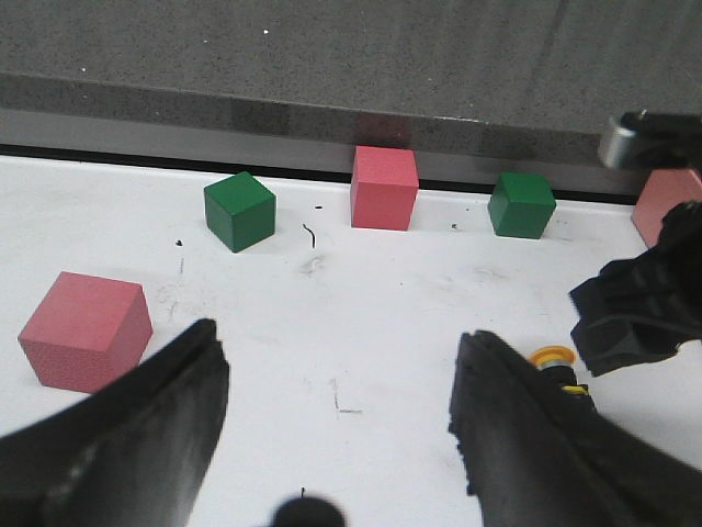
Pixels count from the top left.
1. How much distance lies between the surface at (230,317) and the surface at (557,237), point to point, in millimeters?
352 mm.
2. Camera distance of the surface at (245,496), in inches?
13.9 in.
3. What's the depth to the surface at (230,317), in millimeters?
453 mm.
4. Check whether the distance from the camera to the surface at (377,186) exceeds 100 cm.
Nope.
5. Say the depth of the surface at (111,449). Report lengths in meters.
0.068 m.
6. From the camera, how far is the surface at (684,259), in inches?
10.4 in.
